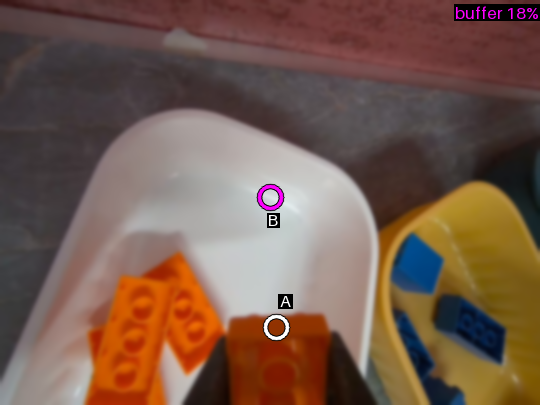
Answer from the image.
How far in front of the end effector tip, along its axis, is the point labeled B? Approx. 13.0 cm.
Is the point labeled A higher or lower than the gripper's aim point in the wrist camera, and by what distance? Jog 1.9 cm up.
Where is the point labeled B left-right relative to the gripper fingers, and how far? Best guess: 0.3 cm left.
